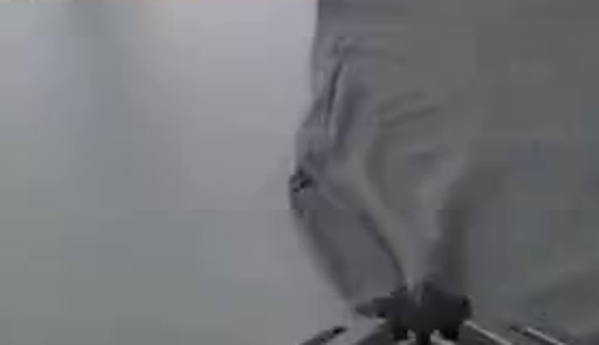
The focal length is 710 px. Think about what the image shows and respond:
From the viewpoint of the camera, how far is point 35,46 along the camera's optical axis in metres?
0.501

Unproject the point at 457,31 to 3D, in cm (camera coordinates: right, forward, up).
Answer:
(10.4, 45.3, 9.2)

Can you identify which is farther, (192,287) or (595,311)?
(192,287)

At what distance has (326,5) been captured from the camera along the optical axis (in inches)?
20.17

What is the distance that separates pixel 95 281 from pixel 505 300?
145 mm

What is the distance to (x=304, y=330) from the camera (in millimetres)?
233

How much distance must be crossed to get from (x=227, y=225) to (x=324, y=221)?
0.127ft

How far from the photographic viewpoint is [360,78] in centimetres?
40.0

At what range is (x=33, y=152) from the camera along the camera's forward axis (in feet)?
1.189

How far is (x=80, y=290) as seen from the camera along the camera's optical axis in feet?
0.871

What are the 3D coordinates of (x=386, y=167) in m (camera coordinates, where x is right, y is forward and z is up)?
(0.039, 0.314, 0.003)

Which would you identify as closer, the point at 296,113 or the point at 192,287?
the point at 192,287

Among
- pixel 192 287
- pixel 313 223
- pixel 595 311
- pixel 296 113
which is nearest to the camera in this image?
pixel 595 311

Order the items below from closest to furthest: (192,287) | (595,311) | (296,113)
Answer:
(595,311) < (192,287) < (296,113)

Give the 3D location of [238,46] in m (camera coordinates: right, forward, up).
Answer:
(-0.039, 0.466, 0.082)

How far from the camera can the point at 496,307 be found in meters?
0.230

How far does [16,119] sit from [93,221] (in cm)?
12.8

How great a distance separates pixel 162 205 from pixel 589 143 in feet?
0.629

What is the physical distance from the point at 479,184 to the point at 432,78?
11.5 cm

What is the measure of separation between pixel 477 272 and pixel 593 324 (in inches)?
1.71

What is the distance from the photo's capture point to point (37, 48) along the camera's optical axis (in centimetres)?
49.6

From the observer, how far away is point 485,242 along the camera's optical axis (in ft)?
0.852

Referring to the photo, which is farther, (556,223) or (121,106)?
(121,106)
